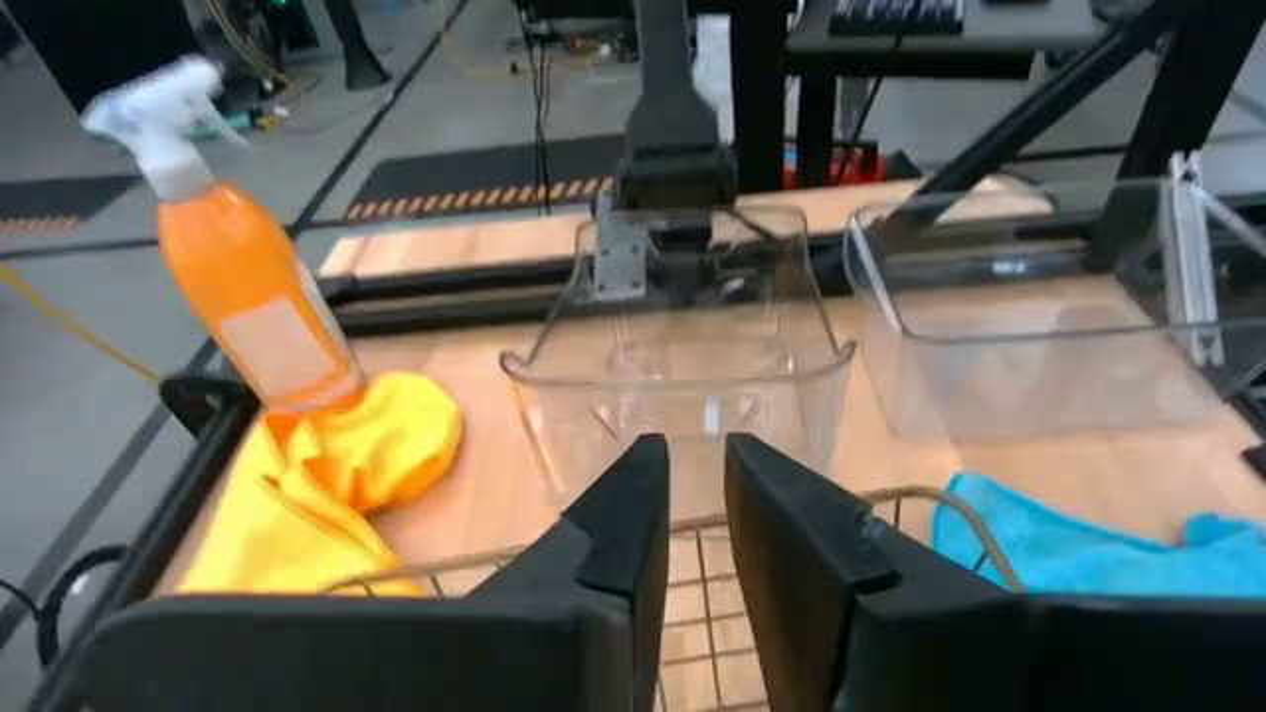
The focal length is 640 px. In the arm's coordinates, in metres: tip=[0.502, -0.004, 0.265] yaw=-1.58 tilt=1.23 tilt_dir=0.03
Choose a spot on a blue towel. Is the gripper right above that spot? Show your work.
Blue towel: at (1075, 556)
Spot straight below the gripper: below the image
Error right in the image: about 0.191 m
Error up in the image: about 0.119 m
Image right, in the arm's axes = (cos(yaw), sin(yaw)) = (cos(-1.58), sin(-1.58)) = (-0.009, -1.000)
Image up, in the arm's axes = (-sin(yaw), cos(yaw)) = (1.000, -0.009)
Move = error right * image right + error up * image up = 0.191 * (-0.009, -1.000) + 0.119 * (1.000, -0.009) = (0.117, -0.192) m
Goal = tip + move = (0.502, -0.004) + (0.117, -0.192) = (0.619, -0.196) m
Length of the move = sqrt(0.117^2 + (-0.192)^2) = 0.225 m
Lined up (within 0.02 m)? 0.225 >= 0.02, so no
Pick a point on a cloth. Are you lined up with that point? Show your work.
Cloth: at (331, 465)
Spot straight below the gripper: below the image
Error right in the image: about -0.251 m
Error up in the image: about 0.222 m
Image right, in the arm's axes = (cos(yaw), sin(yaw)) = (cos(-1.58), sin(-1.58)) = (-0.009, -1.000)
Image up, in the arm's axes = (-sin(yaw), cos(yaw)) = (1.000, -0.009)
Move = error right * image right + error up * image up = -0.251 * (-0.009, -1.000) + 0.222 * (1.000, -0.009) = (0.224, 0.249) m
Goal = tip + move = (0.502, -0.004) + (0.224, 0.249) = (0.726, 0.245) m
Length of the move = sqrt(0.224^2 + 0.249^2) = 0.335 m
Lined up (within 0.02 m)? 0.335 >= 0.02, so no
